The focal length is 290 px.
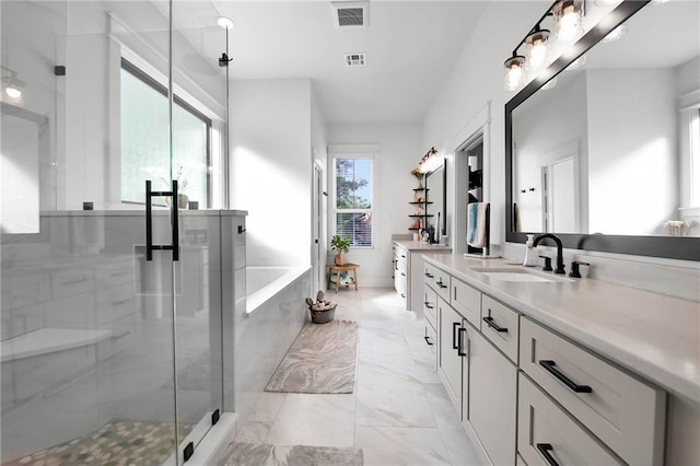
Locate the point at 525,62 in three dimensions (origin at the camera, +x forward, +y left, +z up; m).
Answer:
(1.70, -1.02, 0.99)

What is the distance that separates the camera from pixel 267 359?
211cm

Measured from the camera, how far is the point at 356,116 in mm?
4973

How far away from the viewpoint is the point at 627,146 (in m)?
1.06

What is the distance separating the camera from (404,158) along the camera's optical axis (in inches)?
211

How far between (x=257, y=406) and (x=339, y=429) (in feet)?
1.89

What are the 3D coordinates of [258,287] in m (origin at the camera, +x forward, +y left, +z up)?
(3.47, 1.09, -0.64)

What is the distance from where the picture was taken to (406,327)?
10.5 ft

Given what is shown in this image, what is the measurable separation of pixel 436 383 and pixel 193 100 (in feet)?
8.09

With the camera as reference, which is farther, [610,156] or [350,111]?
[350,111]

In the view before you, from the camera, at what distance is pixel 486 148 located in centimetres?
247

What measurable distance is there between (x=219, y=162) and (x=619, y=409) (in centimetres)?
224

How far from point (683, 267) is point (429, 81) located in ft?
11.6

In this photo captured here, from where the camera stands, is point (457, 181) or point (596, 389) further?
point (457, 181)

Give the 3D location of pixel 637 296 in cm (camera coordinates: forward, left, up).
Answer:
(94, -93, -21)

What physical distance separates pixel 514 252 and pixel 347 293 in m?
3.16

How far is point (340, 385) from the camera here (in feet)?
6.72

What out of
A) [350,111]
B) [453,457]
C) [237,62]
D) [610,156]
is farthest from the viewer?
[350,111]

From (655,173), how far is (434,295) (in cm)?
139

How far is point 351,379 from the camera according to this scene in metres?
2.13

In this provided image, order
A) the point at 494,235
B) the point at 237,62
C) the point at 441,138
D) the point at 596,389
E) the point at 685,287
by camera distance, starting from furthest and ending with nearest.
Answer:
the point at 441,138 → the point at 237,62 → the point at 494,235 → the point at 685,287 → the point at 596,389

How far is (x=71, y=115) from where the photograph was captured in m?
1.30

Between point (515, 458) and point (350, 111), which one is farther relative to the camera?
point (350, 111)
